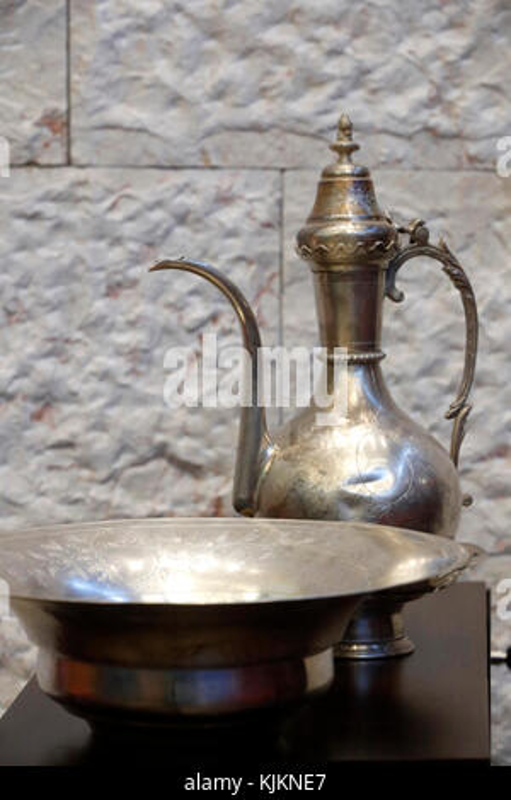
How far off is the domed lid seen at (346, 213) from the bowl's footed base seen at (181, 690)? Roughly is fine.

0.4 m

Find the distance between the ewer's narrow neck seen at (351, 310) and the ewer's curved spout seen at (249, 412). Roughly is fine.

0.1 m

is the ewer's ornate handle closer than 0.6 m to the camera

No

